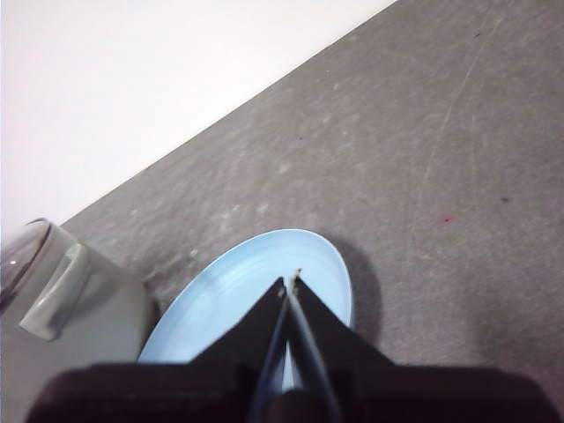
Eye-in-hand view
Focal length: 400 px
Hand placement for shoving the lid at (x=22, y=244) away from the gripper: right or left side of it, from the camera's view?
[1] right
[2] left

1

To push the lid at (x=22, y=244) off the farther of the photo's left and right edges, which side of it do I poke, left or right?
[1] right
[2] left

2

